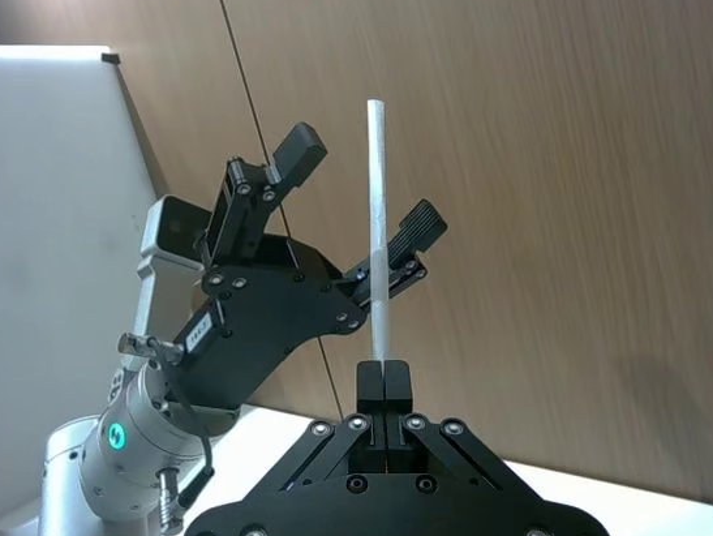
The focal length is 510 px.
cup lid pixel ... cup lid not visible
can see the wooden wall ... yes
